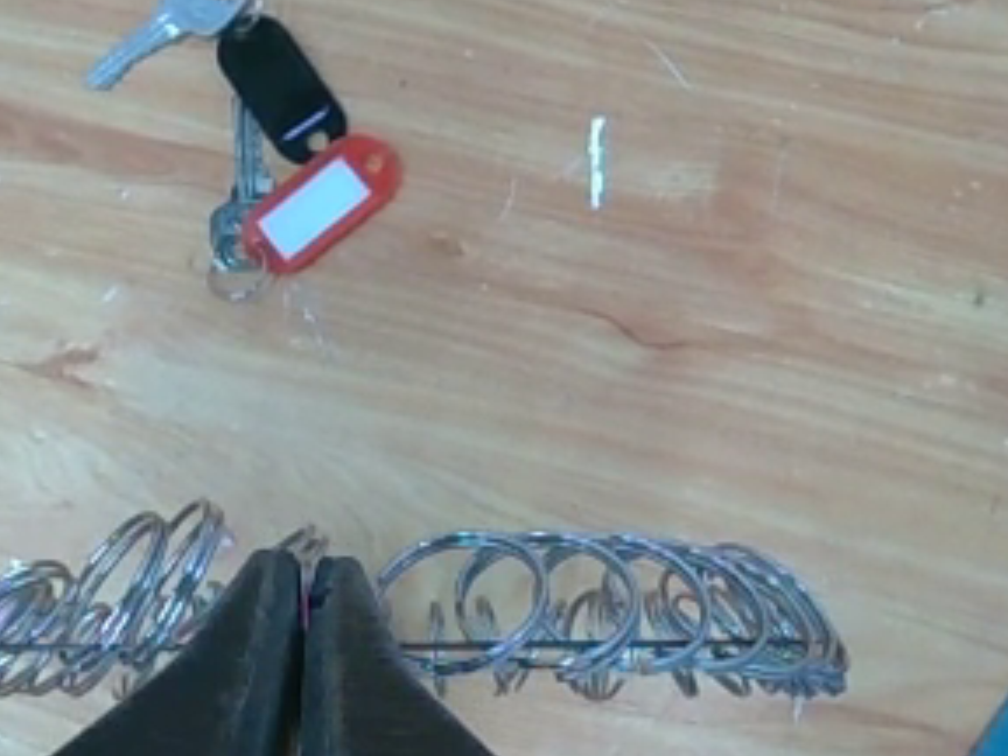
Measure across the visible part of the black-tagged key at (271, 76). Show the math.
Real size: about 4.3 cm
Endpoints: (235, 26), (320, 145)
Size in the image = sqrt((320 - 235)^2 + (145 - 26)^2) = 146 px
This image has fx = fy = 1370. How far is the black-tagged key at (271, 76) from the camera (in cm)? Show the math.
Depth = focal length * real size / size in the image = 1370 * 4.3 / 146 = 40.3 cm
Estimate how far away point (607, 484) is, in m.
0.363
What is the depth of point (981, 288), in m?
0.360
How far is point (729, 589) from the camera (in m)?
0.355
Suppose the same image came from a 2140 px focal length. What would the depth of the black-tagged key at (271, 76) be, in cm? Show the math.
Depth = focal length * real size / size in the image = 2140 * 4.3 / 146 = 63.0 cm
